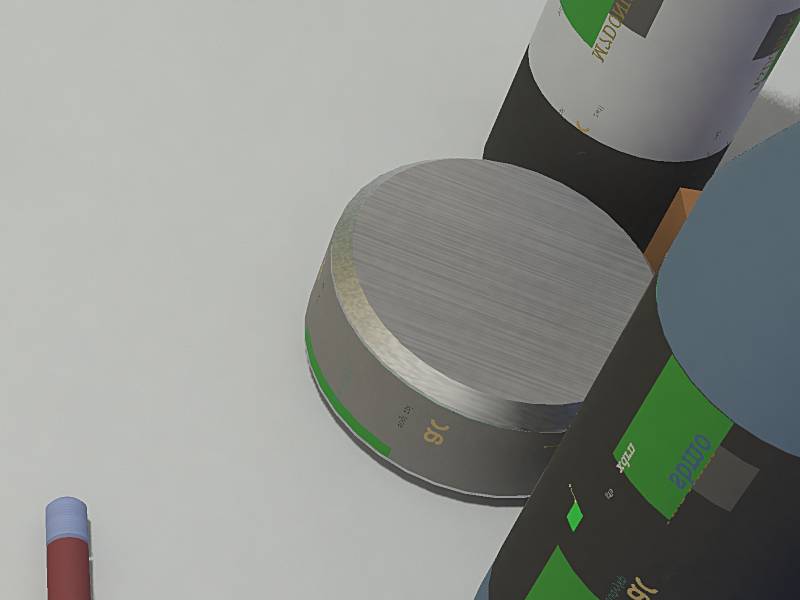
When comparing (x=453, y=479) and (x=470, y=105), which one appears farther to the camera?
(x=470, y=105)

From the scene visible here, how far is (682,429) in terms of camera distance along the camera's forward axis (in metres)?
0.336

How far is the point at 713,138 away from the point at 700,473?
6.55 inches

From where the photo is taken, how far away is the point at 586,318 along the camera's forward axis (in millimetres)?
447

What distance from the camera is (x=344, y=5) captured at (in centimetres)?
55.5

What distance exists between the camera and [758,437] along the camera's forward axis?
32.6cm

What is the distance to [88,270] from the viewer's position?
1.511ft

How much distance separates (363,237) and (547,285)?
4.5cm

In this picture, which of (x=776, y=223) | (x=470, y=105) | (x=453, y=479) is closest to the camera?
(x=776, y=223)

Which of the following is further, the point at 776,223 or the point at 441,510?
the point at 441,510

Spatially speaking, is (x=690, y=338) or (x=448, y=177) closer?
(x=690, y=338)

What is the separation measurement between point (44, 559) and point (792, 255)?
18.0 centimetres

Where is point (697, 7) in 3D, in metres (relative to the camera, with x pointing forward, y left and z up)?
(0.448, -0.070, 0.069)

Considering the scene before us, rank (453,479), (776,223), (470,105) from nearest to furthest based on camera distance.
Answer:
(776,223) < (453,479) < (470,105)

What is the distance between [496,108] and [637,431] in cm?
21.2

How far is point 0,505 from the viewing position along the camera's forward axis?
1.345 feet

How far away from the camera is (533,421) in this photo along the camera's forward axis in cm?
42.5

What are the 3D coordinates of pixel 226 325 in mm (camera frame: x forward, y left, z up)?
(461, 42, -6)

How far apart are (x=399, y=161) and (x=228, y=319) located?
8.1 cm

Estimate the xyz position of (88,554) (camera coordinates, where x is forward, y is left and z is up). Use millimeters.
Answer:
(401, 66, -54)

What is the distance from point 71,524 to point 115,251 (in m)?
0.089

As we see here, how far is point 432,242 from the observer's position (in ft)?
1.474

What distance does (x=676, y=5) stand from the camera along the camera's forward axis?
44.9 centimetres
